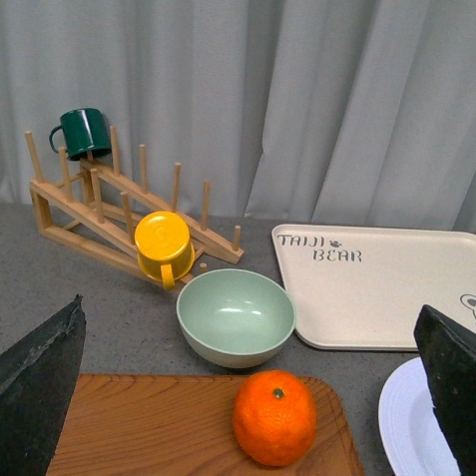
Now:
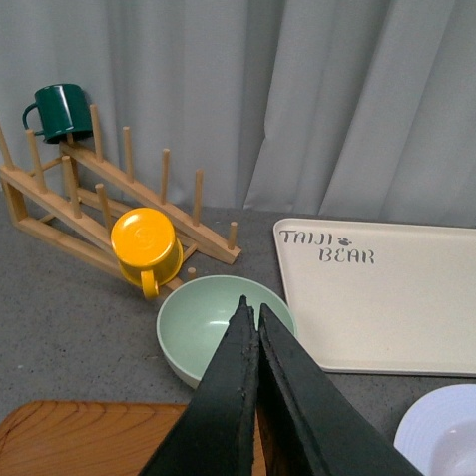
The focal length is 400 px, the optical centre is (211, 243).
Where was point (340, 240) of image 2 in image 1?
[331, 243]
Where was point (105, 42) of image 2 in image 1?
[123, 72]
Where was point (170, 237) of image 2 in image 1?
[185, 235]
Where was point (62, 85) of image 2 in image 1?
[84, 109]
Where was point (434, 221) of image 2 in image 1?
[415, 225]
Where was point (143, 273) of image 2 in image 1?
[162, 267]
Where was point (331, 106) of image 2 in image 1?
[320, 125]
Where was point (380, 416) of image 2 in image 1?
[369, 384]
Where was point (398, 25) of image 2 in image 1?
[374, 56]
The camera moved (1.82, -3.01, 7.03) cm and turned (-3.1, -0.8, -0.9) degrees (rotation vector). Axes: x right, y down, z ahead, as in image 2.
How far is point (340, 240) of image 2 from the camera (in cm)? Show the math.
Match in image 1: (331, 243)
Lens distortion: small
Without the rotation = (331, 243) rotated by (3.1, 0.8, 0.9) degrees = (337, 223)
Disparity in y = 223 - 240 = -17 px
Pixels from centre = 223 - 243 = -20 px
Depth = (focal length * move down - pixels from centre * move ahead) / disparity = (400 * (-3.01) - (-20) * 7.03) / (-17) = (-1204 - (-140.6)) / (-17) = -1063.4 / (-17) = 62.6 cm
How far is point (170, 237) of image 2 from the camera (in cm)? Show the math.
Match in image 1: (185, 235)
Lens distortion: small
Without the rotation = (185, 235) rotated by (3.1, 0.8, 0.9) degrees = (191, 213)
Disparity in y = 213 - 237 = -24 px
Pixels from centre = 213 - 243 = -30 px
Depth = (focal length * move down - pixels from centre * move ahead) / disparity = (400 * (-3.01) - (-30) * 7.03) / (-24) = (-1204 - (-210.9)) / (-24) = -993.1 / (-24) = 41.4 cm
